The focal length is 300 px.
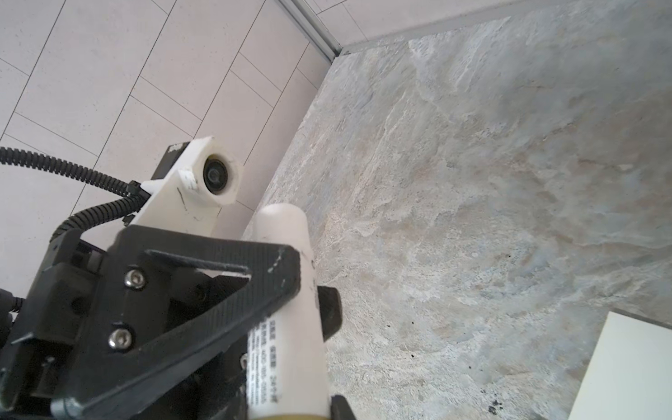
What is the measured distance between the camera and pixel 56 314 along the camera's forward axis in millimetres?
87

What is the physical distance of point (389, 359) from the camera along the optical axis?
33.0cm

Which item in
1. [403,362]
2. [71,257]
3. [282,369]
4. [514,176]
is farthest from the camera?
[514,176]

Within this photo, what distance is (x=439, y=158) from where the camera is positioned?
0.408m

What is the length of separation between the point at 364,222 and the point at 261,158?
364 millimetres

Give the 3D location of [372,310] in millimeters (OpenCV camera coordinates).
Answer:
(40, 115, 368)

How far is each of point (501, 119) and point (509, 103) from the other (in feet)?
0.062

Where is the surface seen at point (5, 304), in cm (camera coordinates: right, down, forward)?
(-16.6, 4.3, 12.2)

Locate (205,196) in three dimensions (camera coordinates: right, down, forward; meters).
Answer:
(-0.075, -0.007, 0.163)

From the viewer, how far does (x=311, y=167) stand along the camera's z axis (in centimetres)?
57.8

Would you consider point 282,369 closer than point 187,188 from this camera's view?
Yes

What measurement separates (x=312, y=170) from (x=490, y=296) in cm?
35.8

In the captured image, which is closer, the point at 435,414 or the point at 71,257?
the point at 71,257

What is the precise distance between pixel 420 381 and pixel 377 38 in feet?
1.894

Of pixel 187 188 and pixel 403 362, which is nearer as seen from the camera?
pixel 187 188

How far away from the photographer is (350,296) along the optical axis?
397 millimetres

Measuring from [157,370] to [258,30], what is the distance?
2.252 feet

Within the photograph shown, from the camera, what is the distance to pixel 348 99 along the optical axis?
0.593 metres

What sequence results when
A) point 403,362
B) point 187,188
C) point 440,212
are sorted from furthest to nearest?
point 440,212
point 403,362
point 187,188

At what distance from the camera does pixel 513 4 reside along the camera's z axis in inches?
17.62

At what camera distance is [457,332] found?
11.98 inches

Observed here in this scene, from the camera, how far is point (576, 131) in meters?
0.329

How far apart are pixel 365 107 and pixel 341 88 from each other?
0.101 meters
